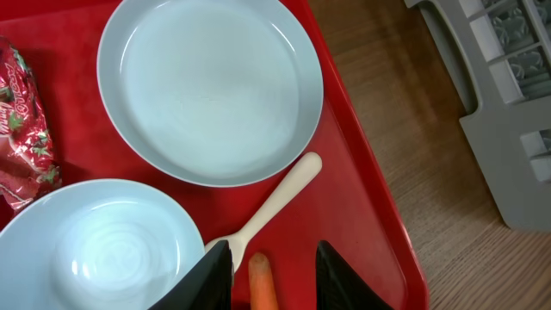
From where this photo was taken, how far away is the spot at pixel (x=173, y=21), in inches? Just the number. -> 9.4
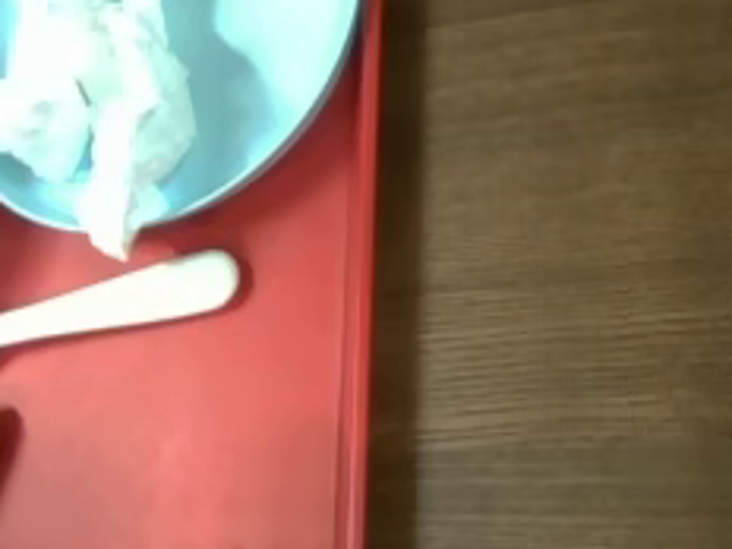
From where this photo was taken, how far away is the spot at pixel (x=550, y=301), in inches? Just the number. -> 13.0
